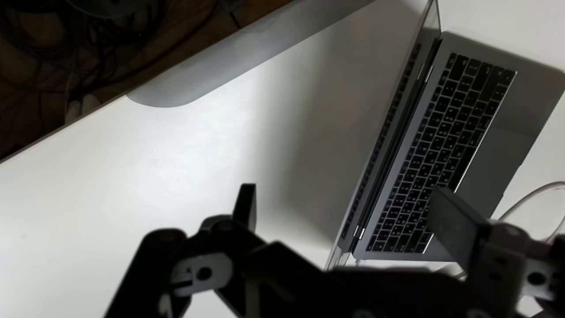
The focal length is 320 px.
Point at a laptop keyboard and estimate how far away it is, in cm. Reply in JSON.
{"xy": [475, 82], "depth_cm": 39.0}
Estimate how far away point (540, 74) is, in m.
0.411
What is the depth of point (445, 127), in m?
0.408
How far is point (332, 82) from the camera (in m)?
0.360
